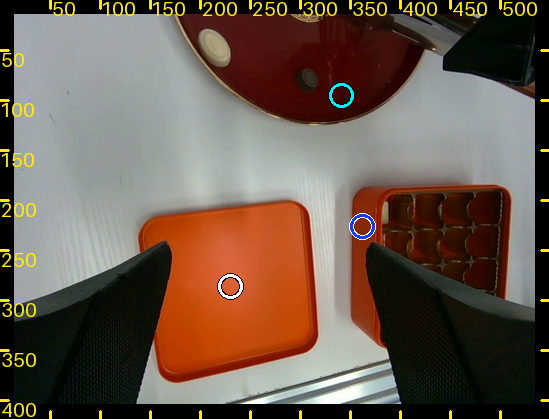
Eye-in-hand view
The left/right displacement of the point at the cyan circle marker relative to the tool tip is three inches right.
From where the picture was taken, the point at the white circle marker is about fourteen inches away.
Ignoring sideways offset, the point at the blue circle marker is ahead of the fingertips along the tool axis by six inches.
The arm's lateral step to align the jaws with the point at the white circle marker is two inches left.
